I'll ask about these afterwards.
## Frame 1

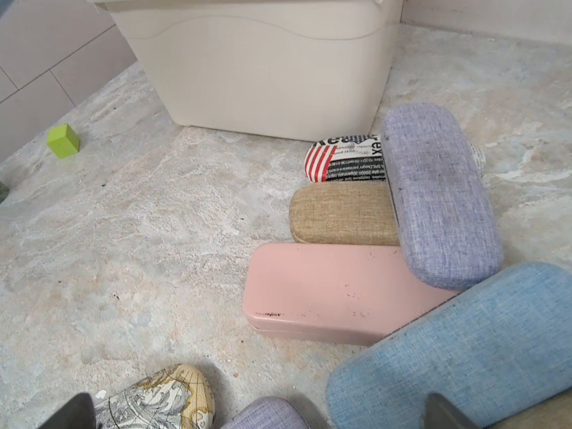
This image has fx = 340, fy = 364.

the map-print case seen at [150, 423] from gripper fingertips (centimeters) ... 18.3
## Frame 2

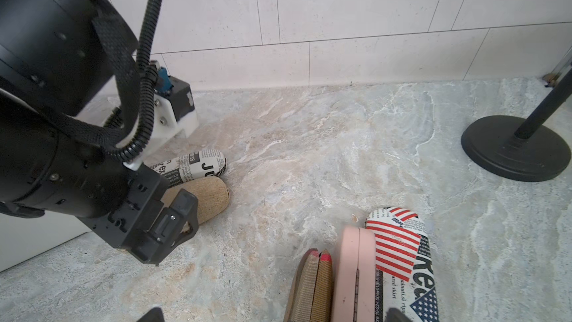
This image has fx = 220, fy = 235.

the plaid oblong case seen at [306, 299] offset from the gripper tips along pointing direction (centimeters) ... 7.0
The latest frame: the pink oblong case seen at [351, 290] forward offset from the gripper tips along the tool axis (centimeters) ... 6.7
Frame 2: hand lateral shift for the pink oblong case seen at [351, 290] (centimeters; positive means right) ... 6.5
